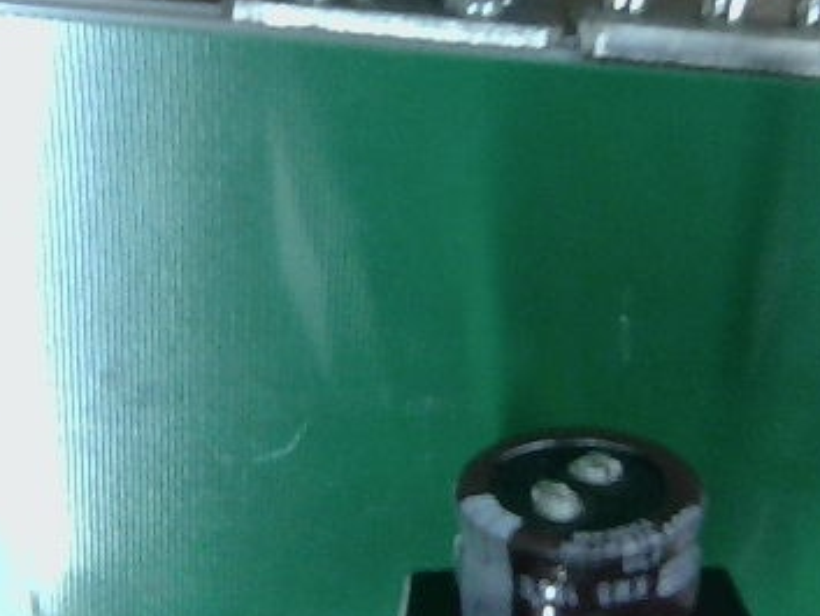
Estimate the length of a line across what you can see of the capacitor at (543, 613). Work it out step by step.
Real size ≈ 2.7 cm
Opposite edges: (463, 613), (693, 613)
Size in pixels = 693 - 463 = 230 px
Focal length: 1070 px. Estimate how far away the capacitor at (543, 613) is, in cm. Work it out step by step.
Depth = focal length × real size / size in pixels = 1070 × 2.7 / 230 = 12.6 cm
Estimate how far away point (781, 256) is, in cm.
15.9
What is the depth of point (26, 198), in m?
0.157
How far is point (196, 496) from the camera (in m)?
0.171
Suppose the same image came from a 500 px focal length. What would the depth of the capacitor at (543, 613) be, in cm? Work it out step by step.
Depth = focal length × real size / size in pixels = 500 × 2.7 / 230 = 5.9 cm
